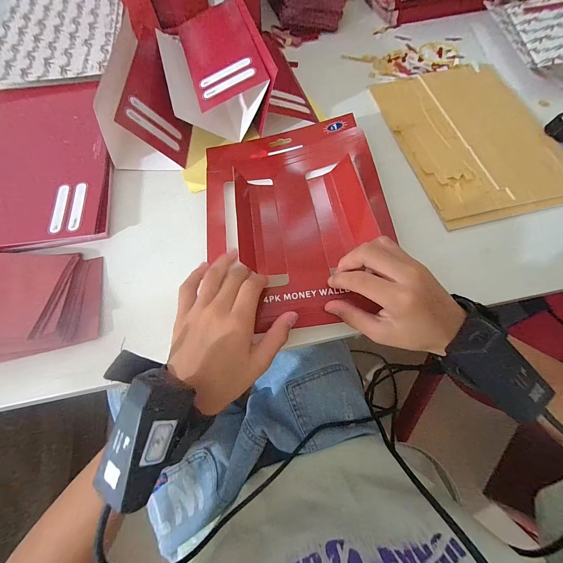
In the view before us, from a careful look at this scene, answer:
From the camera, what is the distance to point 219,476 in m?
0.32

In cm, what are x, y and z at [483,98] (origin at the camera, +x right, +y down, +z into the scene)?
(27.9, -25.4, 37.2)

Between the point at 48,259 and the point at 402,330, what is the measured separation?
0.36 m

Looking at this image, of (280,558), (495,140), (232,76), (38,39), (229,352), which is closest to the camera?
(229,352)

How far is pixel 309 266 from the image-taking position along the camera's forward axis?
10.37 inches

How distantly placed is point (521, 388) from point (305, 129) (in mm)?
341

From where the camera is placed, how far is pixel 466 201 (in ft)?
1.03

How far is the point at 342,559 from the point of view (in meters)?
0.21

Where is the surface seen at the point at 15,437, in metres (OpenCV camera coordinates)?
(-0.439, 0.256, 0.444)

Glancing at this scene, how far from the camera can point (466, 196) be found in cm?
31.7

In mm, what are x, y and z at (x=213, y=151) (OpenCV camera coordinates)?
(-90, -172, 353)

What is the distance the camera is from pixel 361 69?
417 mm

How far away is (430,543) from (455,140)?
17.01 inches

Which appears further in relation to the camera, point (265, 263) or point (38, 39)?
point (38, 39)

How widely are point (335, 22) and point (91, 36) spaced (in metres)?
0.39

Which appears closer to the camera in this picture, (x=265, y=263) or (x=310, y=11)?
(x=265, y=263)

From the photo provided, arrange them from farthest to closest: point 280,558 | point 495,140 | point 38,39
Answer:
1. point 38,39
2. point 495,140
3. point 280,558

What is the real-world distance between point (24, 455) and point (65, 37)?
66.8 cm

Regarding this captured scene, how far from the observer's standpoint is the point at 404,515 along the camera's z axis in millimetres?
257

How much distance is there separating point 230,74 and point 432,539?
0.50m

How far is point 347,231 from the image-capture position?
0.902 ft

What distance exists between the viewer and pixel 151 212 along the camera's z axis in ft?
1.05

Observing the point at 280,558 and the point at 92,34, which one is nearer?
the point at 280,558
